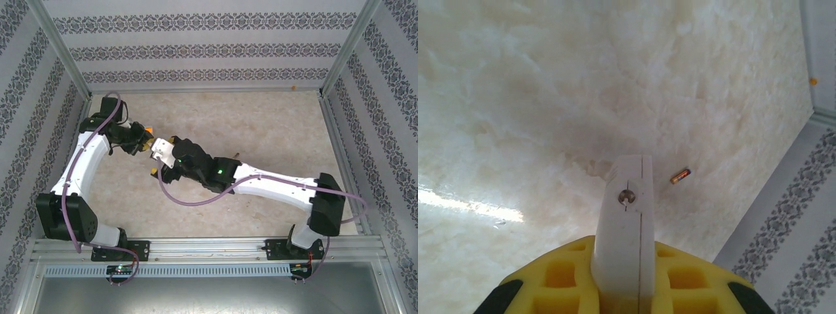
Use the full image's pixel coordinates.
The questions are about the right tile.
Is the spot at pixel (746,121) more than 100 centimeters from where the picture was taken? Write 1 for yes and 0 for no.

0

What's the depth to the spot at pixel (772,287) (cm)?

Approximately 71 centimeters

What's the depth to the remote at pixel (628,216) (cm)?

Approximately 7 centimeters

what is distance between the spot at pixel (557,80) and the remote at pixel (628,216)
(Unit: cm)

Approximately 21 centimeters

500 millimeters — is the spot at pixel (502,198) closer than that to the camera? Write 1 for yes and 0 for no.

1

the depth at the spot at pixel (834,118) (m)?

Approximately 0.75 meters

